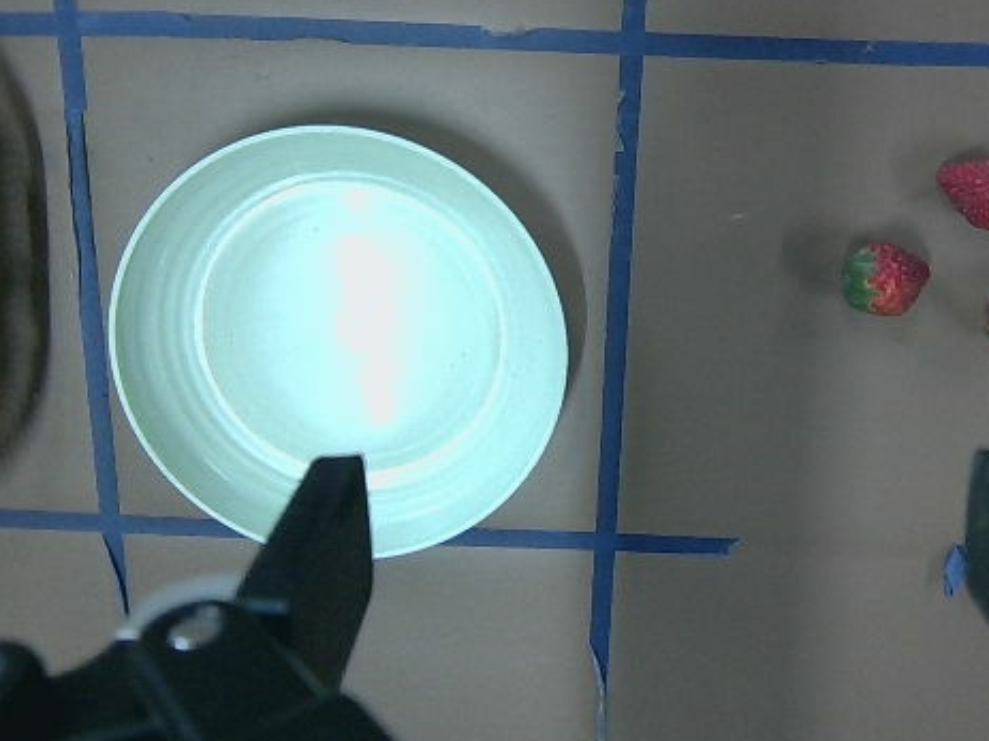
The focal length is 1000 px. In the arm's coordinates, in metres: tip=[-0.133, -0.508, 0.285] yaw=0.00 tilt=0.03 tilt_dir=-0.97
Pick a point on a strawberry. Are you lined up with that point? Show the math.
Strawberry: pixel (883, 276)
Spot straight below the gripper: (624, 180)
Error right in the picture ≈ 0.108 m
Error up in the picture ≈ -0.038 m
Picture right, in the arm's axes = (cos(yaw), sin(yaw)) = (cos(0.00), sin(0.00)) = (1.000, 0.000)
Picture up, in the arm's axes = (-sin(yaw), cos(yaw)) = (0.000, 1.000)
Move = error right × picture right + error up × picture up = 0.108 × (1.000, 0.000) + (-0.038) × (0.000, 1.000) = (0.108, -0.038) m
Goal = tip + move = (-0.133, -0.508) + (0.108, -0.038) = (-0.025, -0.546) m
Length of the move = √(0.108² + (-0.038)²) = 0.114 m
Lined up (within 0.02 m)? 0.114 ≥ 0.02, so no
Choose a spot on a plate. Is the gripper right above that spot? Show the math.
Plate: pixel (327, 291)
Spot straight below the gripper: (624, 180)
Error right in the picture ≈ -0.132 m
Error up in the picture ≈ -0.047 m
Picture right, in the arm's axes = (cos(yaw), sin(yaw)) = (cos(0.00), sin(0.00)) = (1.000, 0.000)
Picture up, in the arm's axes = (-sin(yaw), cos(yaw)) = (0.000, 1.000)
Move = error right × picture right + error up × picture up = -0.132 × (1.000, 0.000) + (-0.047) × (0.000, 1.000) = (-0.132, -0.047) m
Goal = tip + move = (-0.133, -0.508) + (-0.132, -0.047) = (-0.265, -0.555) m
Length of the move = √((-0.132)² + (-0.047)²) = 0.140 m
Lined up (within 0.02 m)? 0.140 ≥ 0.02, so no
